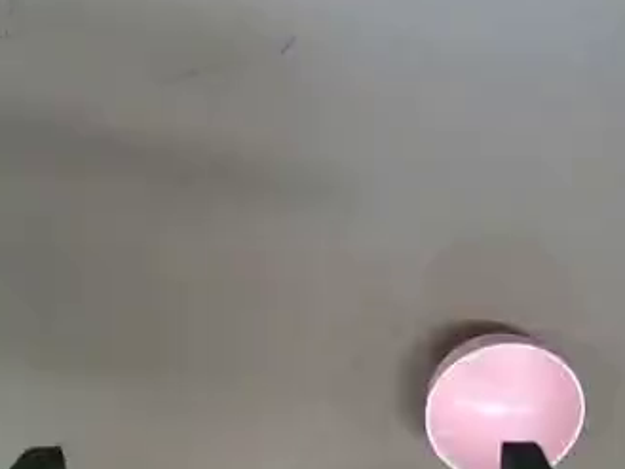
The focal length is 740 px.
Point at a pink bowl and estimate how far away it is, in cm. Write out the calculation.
Pixel: (500, 392)
Edges: (426, 408), (584, 408)
Size in pixels = 584 - 426 = 158 px
True size ≈ 11.9 cm
Depth = focal length * true size / size in pixels = 740 * 11.9 / 158 = 55.7 cm
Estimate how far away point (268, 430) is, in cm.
61.6
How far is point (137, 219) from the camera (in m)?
0.56
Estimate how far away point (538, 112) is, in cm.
54.1
